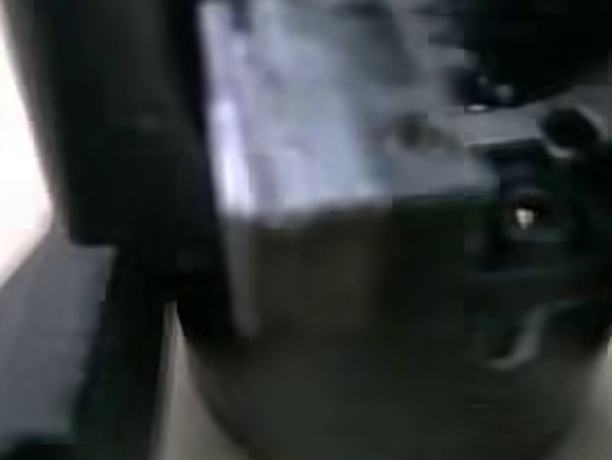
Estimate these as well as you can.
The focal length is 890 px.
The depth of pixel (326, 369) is 7.0 cm.
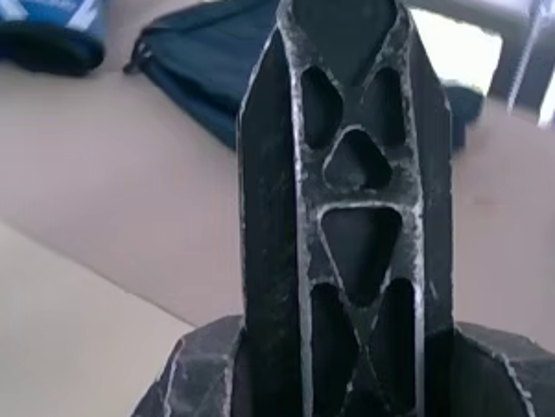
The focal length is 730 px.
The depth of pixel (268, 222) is 8.8 cm.
